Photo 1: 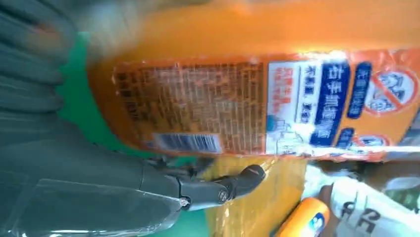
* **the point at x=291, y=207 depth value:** 0.57 m
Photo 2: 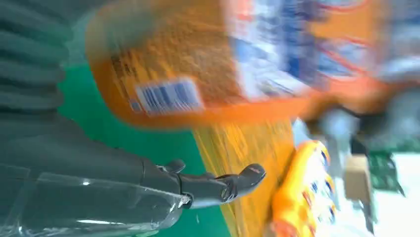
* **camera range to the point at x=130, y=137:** 0.23 m
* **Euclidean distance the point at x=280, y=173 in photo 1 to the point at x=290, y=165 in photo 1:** 0.05 m
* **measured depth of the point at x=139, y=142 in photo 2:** 0.23 m
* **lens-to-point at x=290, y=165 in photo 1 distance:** 0.50 m
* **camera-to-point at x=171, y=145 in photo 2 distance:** 0.27 m
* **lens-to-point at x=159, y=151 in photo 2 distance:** 0.25 m
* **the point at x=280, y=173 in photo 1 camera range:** 0.47 m
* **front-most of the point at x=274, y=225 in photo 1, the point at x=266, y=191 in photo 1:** the point at x=266, y=191 in photo 1
